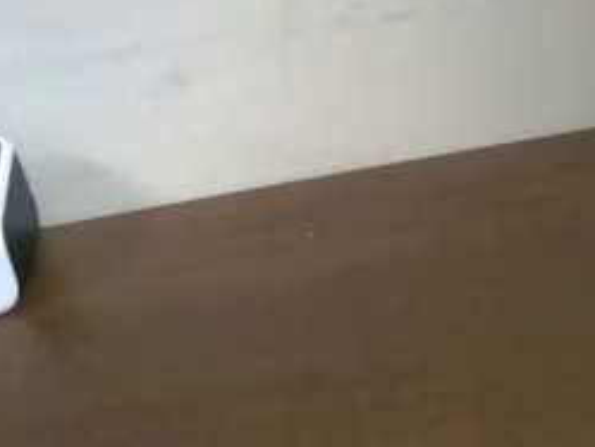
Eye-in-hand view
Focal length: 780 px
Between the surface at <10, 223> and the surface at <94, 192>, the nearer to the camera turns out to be the surface at <10, 223>.
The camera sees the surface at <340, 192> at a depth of 597 mm.
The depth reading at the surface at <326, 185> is 612 mm.
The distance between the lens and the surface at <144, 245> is 581 mm.
